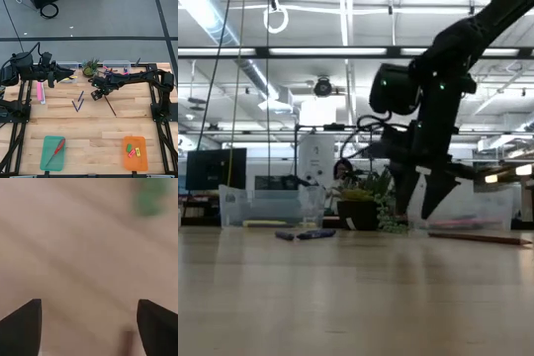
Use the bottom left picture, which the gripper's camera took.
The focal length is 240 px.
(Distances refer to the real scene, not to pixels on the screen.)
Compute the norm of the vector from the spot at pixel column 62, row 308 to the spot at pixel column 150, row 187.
About 8.1 centimeters
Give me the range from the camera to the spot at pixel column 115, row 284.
About 13.6 centimeters
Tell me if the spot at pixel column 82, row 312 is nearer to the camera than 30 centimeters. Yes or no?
Yes
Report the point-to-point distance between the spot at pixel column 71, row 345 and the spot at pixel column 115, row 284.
About 4.4 centimeters
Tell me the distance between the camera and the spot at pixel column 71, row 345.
About 13.9 centimeters
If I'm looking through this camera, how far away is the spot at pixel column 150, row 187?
About 12.8 centimeters
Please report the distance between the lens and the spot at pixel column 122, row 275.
About 13.5 centimeters
